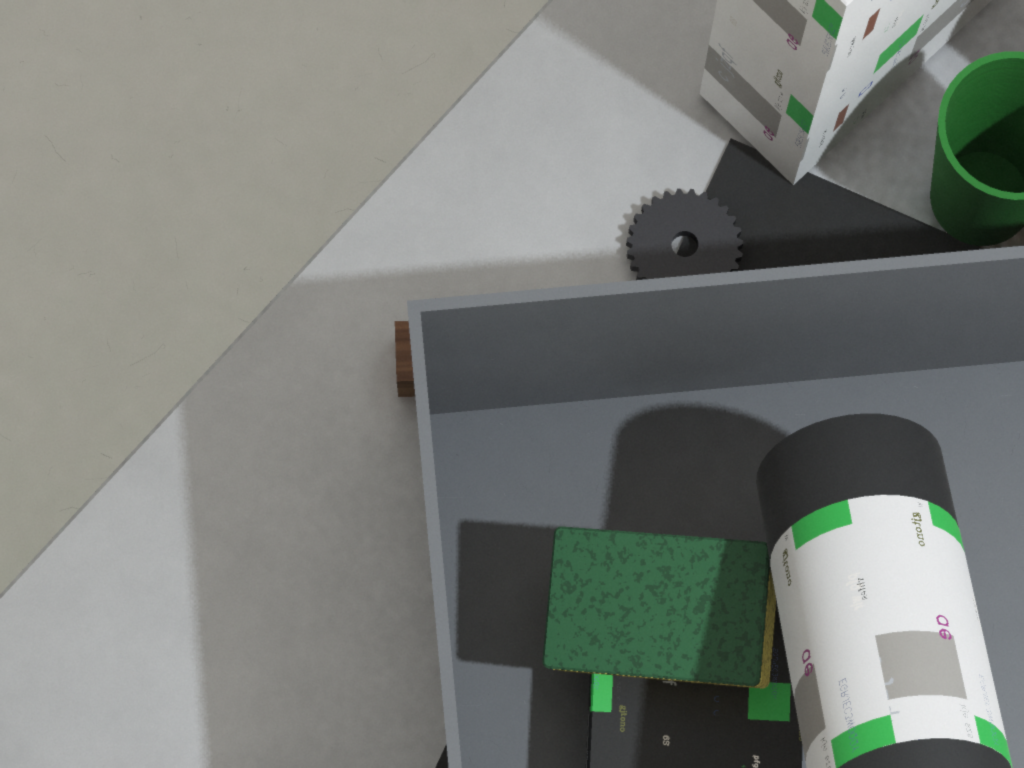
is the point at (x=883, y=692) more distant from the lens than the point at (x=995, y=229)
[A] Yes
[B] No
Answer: B
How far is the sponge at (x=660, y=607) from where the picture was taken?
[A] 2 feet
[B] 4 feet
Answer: B
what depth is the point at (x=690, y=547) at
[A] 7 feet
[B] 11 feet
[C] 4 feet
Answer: C
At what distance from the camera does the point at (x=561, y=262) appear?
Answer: 5 feet
